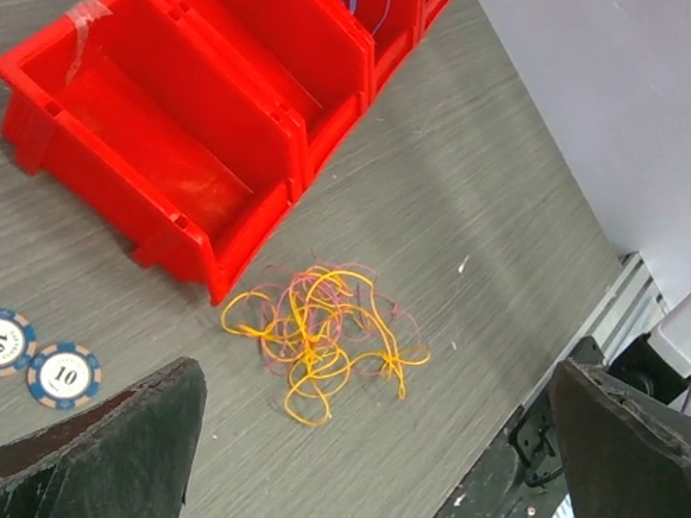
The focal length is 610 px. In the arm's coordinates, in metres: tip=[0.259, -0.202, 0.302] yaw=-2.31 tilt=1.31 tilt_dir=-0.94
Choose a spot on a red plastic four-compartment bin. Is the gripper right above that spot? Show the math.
Red plastic four-compartment bin: at (190, 102)
Spot straight below the gripper: (98, 464)
Error right in the picture: about 0.012 m
Error up in the picture: about 0.251 m
Picture right, in the arm's axes = (cos(yaw), sin(yaw)) = (cos(-2.31), sin(-2.31)) = (-0.674, -0.739)
Picture up, in the arm's axes = (-sin(yaw), cos(yaw)) = (0.739, -0.674)
Move = error right * picture right + error up * picture up = 0.012 * (-0.674, -0.739) + 0.251 * (0.739, -0.674) = (0.177, -0.178) m
New position = tip + move = (0.259, -0.202) + (0.177, -0.178) = (0.436, -0.380) m
Distance to move = sqrt(0.177^2 + (-0.178)^2) = 0.251 m
Lined up (within 0.02 m)? 0.251 >= 0.02, so no
